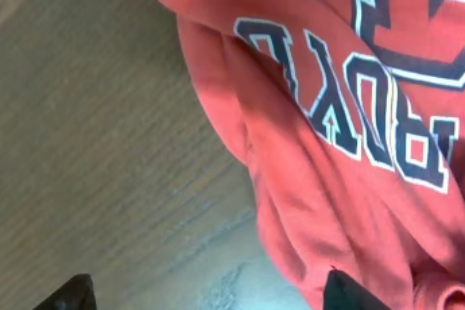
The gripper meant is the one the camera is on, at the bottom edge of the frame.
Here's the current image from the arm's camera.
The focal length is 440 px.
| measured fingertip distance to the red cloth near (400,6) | 14 cm |
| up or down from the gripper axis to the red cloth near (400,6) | up |
